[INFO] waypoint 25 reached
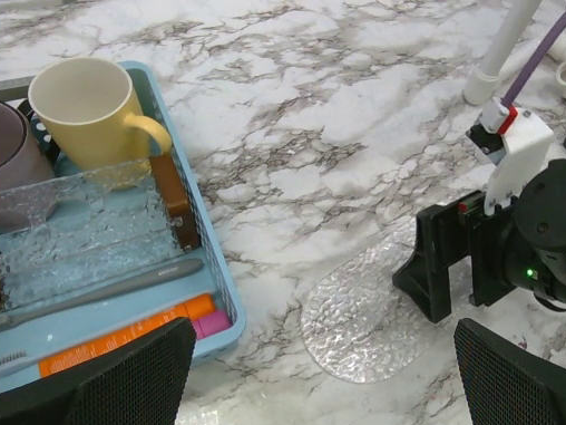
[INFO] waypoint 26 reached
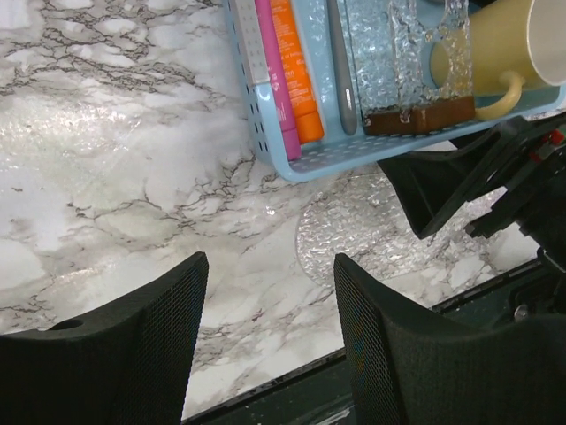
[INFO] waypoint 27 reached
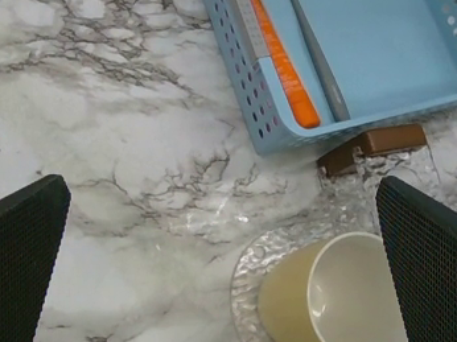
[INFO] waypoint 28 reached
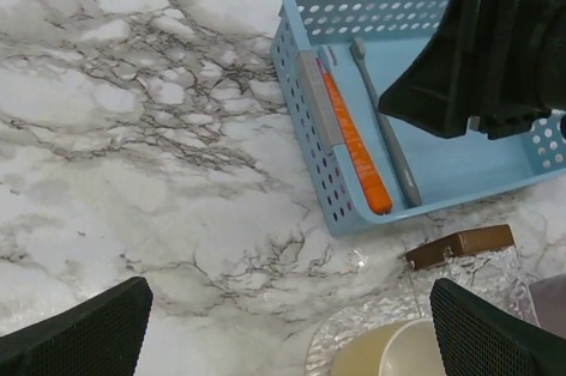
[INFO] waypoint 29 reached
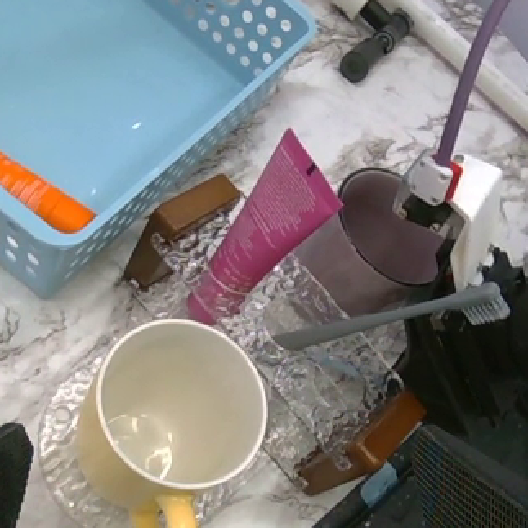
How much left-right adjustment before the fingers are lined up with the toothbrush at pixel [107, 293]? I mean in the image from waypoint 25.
left by 21.0 centimetres
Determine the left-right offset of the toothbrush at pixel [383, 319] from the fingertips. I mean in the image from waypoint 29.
right by 7.6 centimetres
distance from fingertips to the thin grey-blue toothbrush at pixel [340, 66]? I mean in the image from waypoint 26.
20.5 centimetres
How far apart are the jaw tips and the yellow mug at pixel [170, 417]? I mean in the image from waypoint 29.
22.7 centimetres
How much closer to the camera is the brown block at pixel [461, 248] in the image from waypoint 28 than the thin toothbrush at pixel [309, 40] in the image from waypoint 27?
12.6 centimetres
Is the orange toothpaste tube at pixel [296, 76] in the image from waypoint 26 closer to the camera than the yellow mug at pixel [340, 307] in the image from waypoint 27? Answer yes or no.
yes
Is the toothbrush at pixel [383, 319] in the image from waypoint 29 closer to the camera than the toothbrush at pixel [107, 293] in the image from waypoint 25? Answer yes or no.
yes
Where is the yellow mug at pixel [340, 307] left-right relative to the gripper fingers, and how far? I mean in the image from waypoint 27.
right by 7.8 centimetres
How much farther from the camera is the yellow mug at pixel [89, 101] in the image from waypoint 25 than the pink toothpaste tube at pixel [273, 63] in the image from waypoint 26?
14.1 centimetres
